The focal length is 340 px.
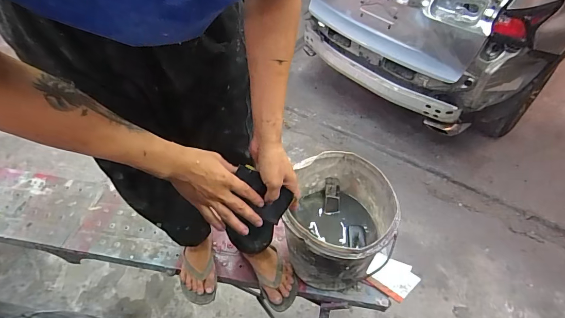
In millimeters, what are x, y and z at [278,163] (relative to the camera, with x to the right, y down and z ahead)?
(-7, 7, 528)

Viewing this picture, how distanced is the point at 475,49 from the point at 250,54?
5.364ft

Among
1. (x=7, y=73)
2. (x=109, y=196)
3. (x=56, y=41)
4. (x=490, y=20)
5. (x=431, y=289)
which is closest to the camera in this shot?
(x=7, y=73)

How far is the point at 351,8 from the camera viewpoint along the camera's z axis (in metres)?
1.98

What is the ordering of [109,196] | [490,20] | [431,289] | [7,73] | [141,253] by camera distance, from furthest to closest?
[431,289] > [490,20] > [109,196] > [141,253] > [7,73]

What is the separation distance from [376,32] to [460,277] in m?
1.51

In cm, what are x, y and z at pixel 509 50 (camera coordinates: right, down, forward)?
(116.8, -56.3, 169.6)

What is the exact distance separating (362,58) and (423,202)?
40.95 inches

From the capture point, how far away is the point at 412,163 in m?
2.54

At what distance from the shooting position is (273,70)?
1.606 feet

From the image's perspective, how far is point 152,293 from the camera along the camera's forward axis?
1.89 meters

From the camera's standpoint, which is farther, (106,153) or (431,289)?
(431,289)

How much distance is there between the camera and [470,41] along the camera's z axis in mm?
1695

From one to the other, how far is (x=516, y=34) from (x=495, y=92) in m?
0.43

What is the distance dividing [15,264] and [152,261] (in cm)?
156.6

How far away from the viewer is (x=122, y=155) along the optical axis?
437 millimetres

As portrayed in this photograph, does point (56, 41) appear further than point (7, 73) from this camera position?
Yes

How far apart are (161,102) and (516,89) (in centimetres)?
207.3

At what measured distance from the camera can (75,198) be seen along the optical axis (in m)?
1.17

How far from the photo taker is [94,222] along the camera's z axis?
1.12 meters

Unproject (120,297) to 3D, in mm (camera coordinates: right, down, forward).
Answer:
(-883, 747, 1877)

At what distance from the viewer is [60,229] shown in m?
1.11

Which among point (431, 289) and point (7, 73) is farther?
point (431, 289)
